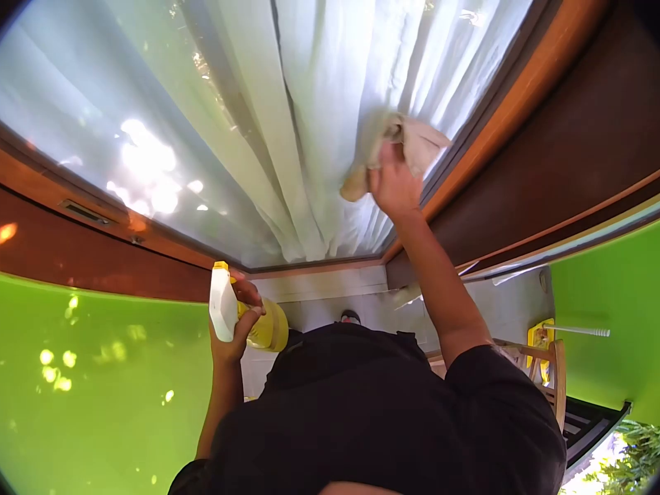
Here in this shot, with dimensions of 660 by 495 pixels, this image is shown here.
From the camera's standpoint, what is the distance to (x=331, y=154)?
1.248 feet

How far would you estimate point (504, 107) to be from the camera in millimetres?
218

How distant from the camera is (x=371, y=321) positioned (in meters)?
1.266

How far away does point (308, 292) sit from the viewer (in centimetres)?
131.2

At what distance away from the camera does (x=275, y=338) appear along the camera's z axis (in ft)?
1.337

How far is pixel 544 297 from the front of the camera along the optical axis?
124.2cm

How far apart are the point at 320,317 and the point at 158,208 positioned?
38.19 inches

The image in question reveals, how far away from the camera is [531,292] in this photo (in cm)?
129.6

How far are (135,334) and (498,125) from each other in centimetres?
100.3

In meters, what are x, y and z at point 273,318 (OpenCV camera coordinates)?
(-0.096, 0.120, 0.411)

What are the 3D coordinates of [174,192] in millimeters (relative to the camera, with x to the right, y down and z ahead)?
(-392, -143, 546)

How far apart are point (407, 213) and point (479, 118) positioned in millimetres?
190

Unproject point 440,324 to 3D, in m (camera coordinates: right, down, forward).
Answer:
(0.170, 0.116, 0.352)

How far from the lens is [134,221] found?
0.440 m

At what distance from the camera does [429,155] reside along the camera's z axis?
0.309m
